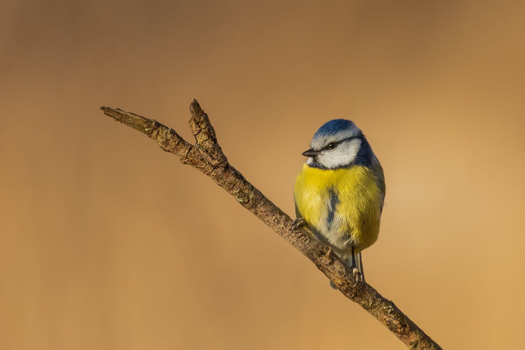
(1) 9 cm of clearance, enough for the bird? (yes/no)
Solution: yes
